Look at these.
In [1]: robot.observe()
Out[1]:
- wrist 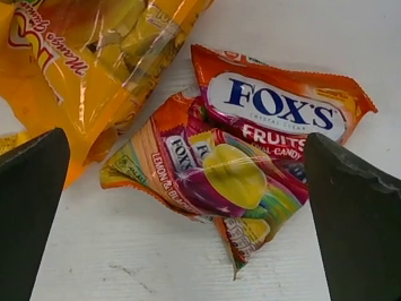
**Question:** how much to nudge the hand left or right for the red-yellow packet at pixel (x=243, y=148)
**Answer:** 3.0 centimetres to the right.

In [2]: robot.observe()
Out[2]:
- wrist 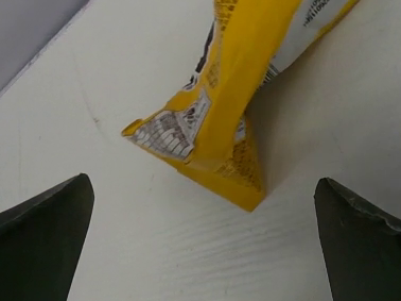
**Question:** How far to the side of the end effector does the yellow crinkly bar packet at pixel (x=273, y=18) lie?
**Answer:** 2.3 centimetres to the right.

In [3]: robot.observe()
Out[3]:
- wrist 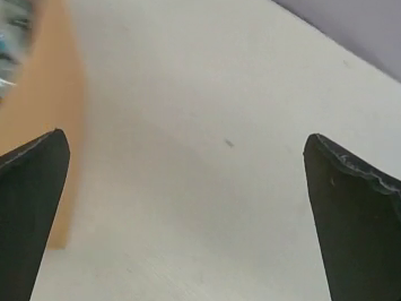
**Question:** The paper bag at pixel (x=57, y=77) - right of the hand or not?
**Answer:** No.

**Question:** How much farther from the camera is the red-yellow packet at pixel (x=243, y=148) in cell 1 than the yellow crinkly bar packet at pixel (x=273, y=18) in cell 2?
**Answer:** 14.1 centimetres.

